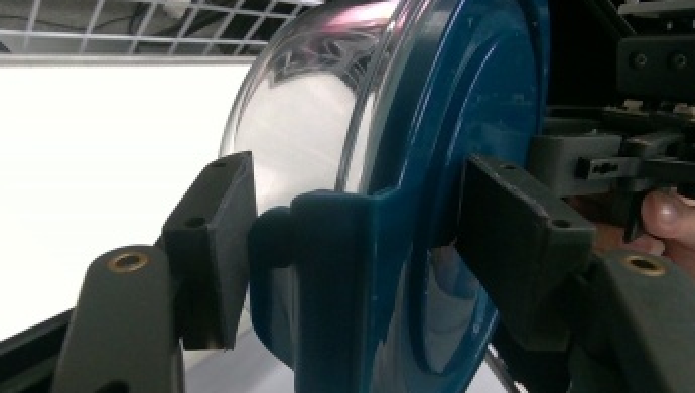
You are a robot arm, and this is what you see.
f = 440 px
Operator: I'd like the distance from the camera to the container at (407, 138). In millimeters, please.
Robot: 91 millimeters
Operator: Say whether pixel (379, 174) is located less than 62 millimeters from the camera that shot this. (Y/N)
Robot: N
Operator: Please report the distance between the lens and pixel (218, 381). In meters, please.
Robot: 0.368 meters
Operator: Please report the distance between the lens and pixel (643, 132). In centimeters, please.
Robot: 21.9 centimeters
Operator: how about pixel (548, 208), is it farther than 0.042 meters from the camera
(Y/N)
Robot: Y
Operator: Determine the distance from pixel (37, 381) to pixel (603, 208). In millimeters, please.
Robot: 266 millimeters
